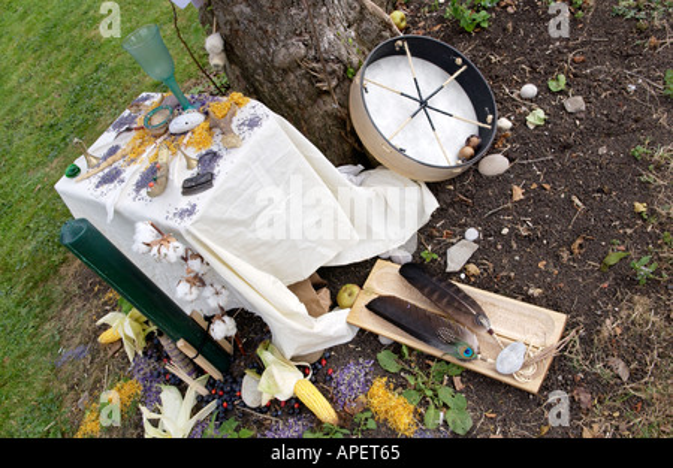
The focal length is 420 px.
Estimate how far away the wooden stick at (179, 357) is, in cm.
229.7
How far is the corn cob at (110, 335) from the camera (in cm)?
268.9
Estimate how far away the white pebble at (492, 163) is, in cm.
270.3
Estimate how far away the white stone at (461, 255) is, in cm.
255.7
